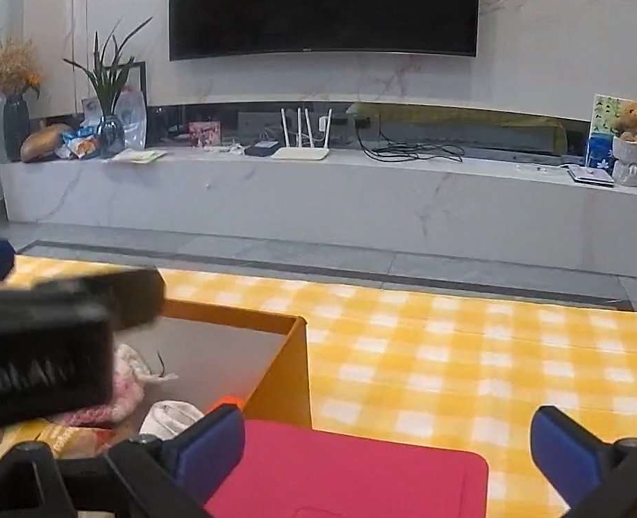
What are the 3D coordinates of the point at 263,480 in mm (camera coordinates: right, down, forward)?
(-25, 92, 204)

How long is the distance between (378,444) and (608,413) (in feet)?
0.90

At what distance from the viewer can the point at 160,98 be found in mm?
2177

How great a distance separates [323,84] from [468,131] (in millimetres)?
583

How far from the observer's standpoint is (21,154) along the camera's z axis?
87.77 inches

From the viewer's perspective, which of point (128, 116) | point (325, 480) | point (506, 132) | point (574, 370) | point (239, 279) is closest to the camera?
point (325, 480)

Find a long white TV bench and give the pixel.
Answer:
(356, 209)

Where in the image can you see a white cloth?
(176, 418)

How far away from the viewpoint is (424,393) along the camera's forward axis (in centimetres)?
42.7

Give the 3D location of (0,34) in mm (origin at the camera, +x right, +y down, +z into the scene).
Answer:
(-1782, -1228, 2266)

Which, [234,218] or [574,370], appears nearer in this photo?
[574,370]

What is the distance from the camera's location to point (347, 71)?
6.195 feet

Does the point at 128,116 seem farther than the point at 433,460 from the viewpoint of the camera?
Yes

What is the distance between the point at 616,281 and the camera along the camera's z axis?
1537 mm

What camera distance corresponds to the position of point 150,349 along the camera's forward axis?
386mm

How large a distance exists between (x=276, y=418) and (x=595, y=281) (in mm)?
1559

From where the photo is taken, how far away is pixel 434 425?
0.39 metres

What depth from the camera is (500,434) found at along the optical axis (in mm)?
370

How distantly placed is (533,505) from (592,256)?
1.52 meters

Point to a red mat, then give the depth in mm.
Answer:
(356, 487), 198 mm
